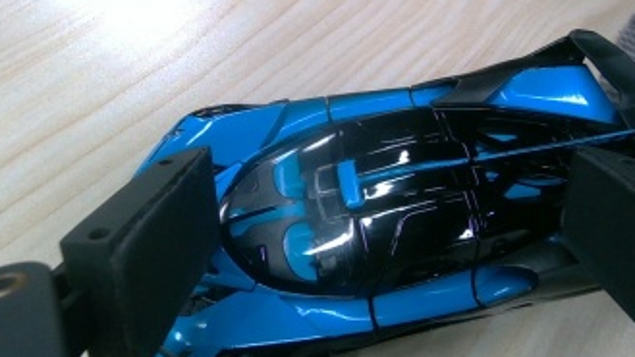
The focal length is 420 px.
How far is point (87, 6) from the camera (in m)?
0.163
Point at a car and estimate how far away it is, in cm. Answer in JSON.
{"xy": [392, 188], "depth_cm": 9.4}
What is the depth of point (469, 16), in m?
0.169
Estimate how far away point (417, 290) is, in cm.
9.3
